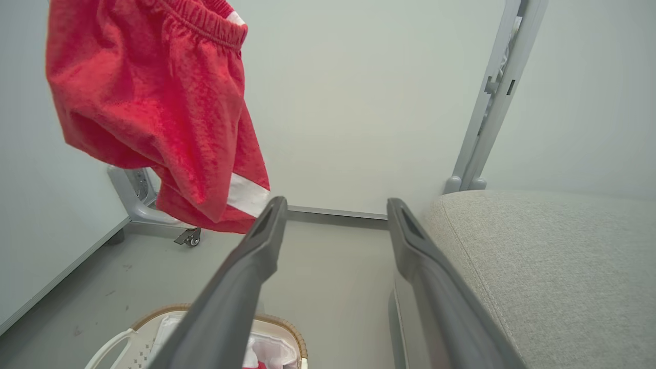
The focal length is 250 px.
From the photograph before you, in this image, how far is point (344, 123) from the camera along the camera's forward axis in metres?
0.663

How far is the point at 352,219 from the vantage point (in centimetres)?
89.2

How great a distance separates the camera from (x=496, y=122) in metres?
0.625

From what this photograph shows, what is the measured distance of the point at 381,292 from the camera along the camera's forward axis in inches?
25.17

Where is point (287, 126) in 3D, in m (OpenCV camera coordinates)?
(-0.111, -0.155, 0.683)

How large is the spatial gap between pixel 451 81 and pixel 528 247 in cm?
43.1

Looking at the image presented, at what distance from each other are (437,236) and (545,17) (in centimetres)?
53.3

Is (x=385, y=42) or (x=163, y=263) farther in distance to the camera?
(x=163, y=263)

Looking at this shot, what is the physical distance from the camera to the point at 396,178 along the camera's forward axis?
0.728 meters

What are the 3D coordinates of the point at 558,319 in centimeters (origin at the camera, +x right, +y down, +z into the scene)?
(22.0, 13.0, 22.8)

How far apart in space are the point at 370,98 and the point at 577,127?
52.6 cm

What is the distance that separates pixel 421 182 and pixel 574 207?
37.3 cm

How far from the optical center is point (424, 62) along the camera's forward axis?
0.574 meters

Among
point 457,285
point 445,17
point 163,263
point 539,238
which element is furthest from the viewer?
point 163,263

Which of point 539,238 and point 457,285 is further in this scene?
point 539,238

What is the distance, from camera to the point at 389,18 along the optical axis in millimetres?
535

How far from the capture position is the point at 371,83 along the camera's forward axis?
60.7cm

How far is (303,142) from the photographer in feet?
2.302

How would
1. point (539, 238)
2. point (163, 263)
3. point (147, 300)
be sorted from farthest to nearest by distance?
point (163, 263) > point (147, 300) > point (539, 238)

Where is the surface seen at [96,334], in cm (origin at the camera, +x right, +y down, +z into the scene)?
(-50.5, 32.9, 51.7)

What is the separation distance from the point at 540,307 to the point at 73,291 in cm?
94.0

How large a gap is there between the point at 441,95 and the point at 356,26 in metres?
0.257

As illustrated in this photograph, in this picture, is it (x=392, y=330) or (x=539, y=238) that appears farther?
(x=392, y=330)
